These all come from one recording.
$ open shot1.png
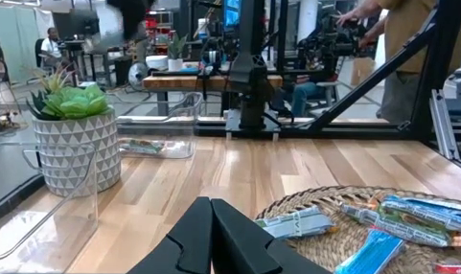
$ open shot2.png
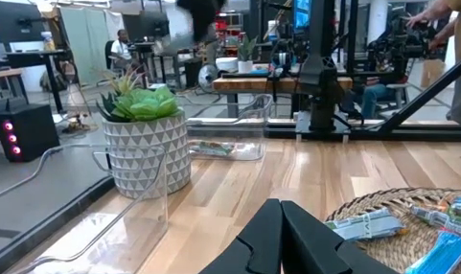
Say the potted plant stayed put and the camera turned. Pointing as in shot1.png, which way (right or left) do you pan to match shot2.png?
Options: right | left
left
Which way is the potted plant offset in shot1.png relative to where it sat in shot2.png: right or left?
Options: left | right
left
